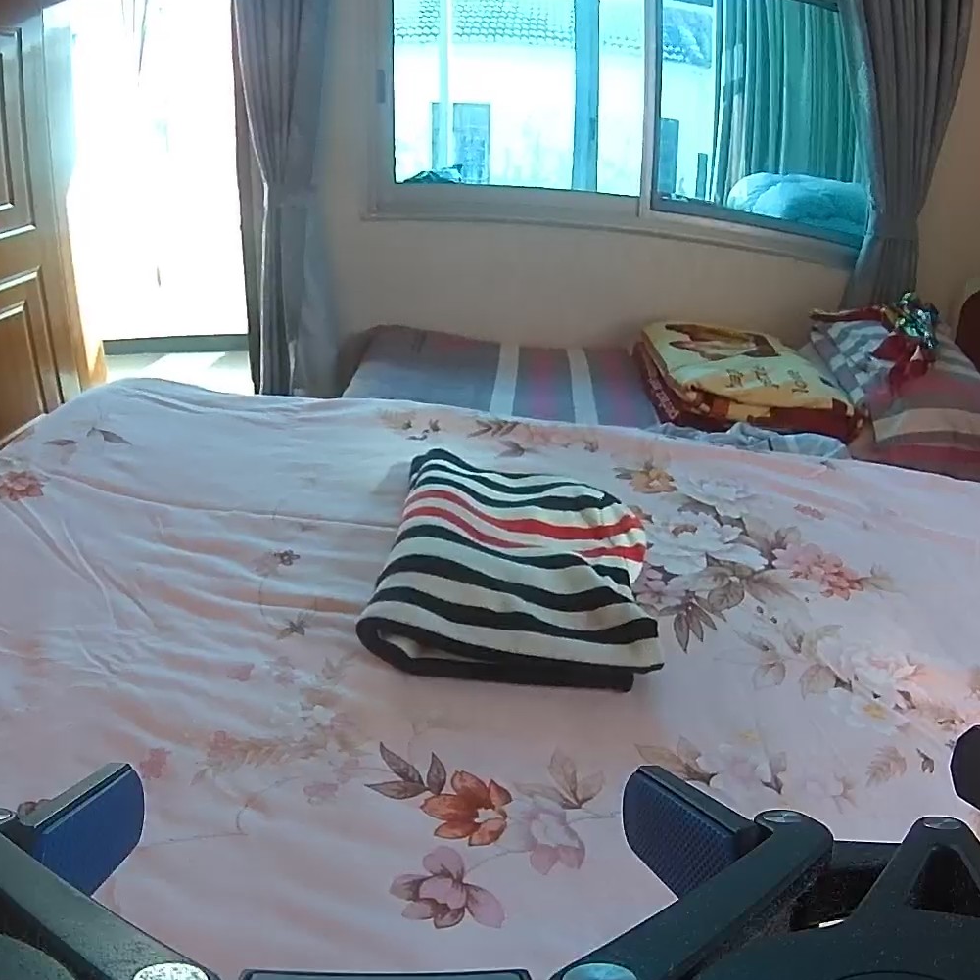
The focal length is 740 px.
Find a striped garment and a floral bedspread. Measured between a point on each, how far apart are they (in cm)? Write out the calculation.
Striped garment: at (515, 580), depth: about 55.1 cm
Floral bedspread: at (112, 623), depth: about 57.3 cm
Difference in the image plane: about 32.5 cm
Depth difference = 57.3 - 55.1 = 2.2 cm
Total distance = sqrt(difference in the image plane^2 + depth difference^2) = sqrt(32.5^2 + 2.2^2) = 32.6 cm
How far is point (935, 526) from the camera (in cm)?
70.2
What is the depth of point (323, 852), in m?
0.404
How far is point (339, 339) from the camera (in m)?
2.238
